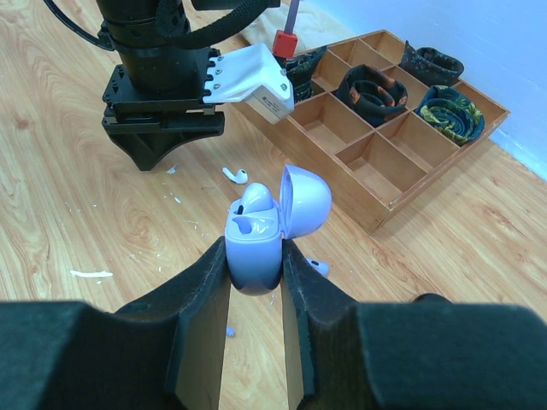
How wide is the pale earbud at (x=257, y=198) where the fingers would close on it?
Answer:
1.2 centimeters
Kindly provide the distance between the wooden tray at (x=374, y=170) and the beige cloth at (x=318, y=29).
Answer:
33.4 centimeters
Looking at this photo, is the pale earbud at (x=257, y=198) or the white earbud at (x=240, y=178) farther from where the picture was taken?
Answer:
The white earbud
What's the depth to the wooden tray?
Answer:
43.2 centimeters
